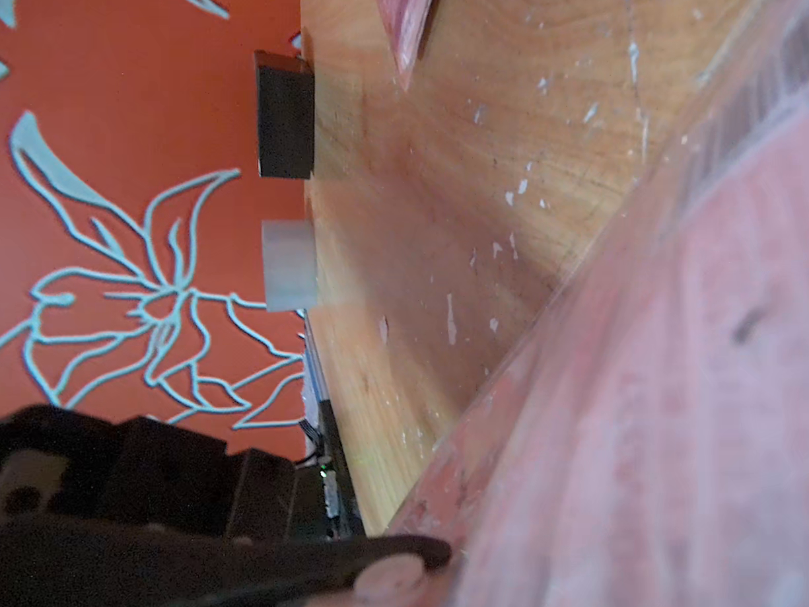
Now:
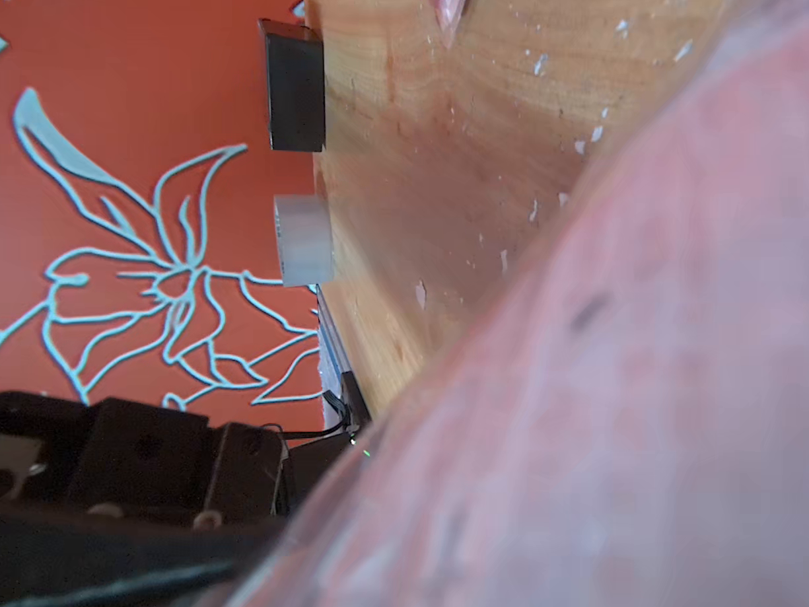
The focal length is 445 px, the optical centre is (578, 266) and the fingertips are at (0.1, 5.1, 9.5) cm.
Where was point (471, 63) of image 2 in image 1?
[426, 107]
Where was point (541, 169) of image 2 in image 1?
[478, 216]
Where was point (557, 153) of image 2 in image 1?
[491, 202]
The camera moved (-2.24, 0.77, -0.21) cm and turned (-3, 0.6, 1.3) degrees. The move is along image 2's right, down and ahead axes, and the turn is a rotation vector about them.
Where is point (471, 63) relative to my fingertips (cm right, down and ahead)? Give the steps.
In image 1: (426, 107)
Lens distortion: small
Corrected for the turn = (426, 107) rotated by (3, -0.6, -1.3) degrees = (414, 83)
Shift in x = 414 - 471 = -57 px
Pixels from centre = 414 - 578 = -164 px
Depth = (focal length * move right - pixels from centre * move ahead) / shift = (445 * (-2.24) - (-164) * (-0.21)) / (-57) = (-996.8 - 34.44) / (-57) = -1031.24 / (-57) = 18.1 cm
Right of the camera: about -4.3 cm
Down from the camera: about -7.7 cm
Offset = (right, down, depth) - fingertips = (-4.3, -7.7, 18.1) - (0.1, 5.1, 9.5) = (-4.4, -12.8, 8.6) cm
If I closed now, would that point be between the fingertips? no
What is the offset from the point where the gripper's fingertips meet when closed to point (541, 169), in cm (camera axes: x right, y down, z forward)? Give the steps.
In image 1: (478, 216)
Lens distortion: small
Corrected for the turn = (478, 216) rotated by (3, -0.6, -1.3) degrees = (471, 194)
Shift in x = 471 - 541 = -70 px
Pixels from centre = 471 - 578 = -107 px
Depth = (focal length * move right - pixels from centre * move ahead) / shift = (445 * (-2.24) - (-107) * (-0.21)) / (-70) = (-996.8 - 22.47) / (-70) = -1019.27 / (-70) = 14.6 cm
Right of the camera: about -1.2 cm
Down from the camera: about -3.0 cm
Offset = (right, down, depth) - fingertips = (-1.2, -3.0, 14.6) - (0.1, 5.1, 9.5) = (-1.3, -8.1, 5.1) cm
If I closed now, would that point be between the fingertips? no
